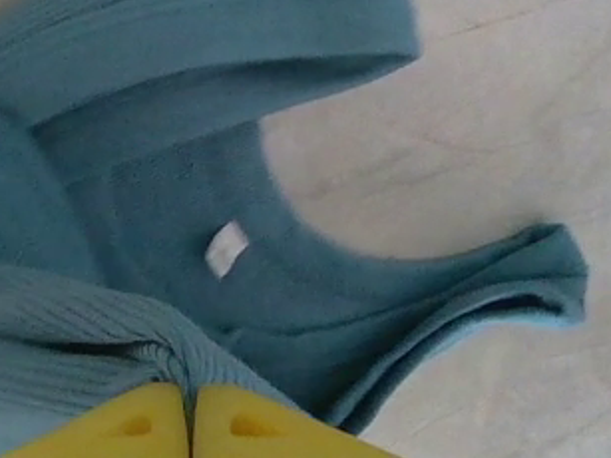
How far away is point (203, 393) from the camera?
0.088 metres

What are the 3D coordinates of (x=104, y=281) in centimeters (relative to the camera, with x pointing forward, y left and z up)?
(23.2, 6.0, -1.6)

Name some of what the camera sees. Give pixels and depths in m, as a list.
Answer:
- small white tag (227,243): 0.252 m

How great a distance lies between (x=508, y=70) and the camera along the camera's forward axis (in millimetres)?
264

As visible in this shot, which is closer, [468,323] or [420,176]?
[420,176]

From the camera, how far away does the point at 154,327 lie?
111 millimetres

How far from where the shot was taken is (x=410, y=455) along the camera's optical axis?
14.53 inches

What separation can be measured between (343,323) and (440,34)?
0.109 meters

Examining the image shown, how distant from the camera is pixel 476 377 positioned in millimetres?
356

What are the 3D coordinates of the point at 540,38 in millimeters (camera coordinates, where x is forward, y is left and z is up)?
(262, -76, 62)

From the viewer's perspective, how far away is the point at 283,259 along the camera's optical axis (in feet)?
0.874

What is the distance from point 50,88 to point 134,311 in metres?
0.096

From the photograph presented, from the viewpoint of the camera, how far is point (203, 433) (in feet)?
0.259

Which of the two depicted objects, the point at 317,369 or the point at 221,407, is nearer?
the point at 221,407

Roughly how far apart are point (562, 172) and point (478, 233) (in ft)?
0.124

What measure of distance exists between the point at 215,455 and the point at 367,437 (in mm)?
283

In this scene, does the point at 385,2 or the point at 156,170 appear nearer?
the point at 385,2

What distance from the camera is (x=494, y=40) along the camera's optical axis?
0.833 feet
